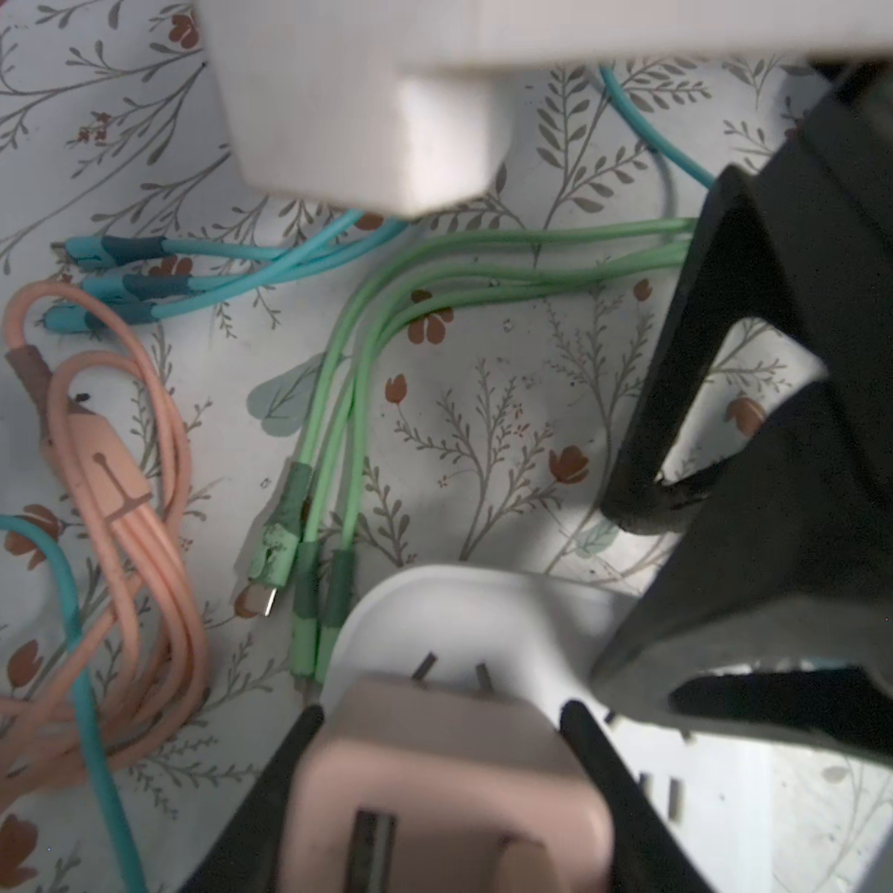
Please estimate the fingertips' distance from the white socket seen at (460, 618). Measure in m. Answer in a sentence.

From the end effector fingertips to the white socket seen at (460, 618) it is 0.023 meters.

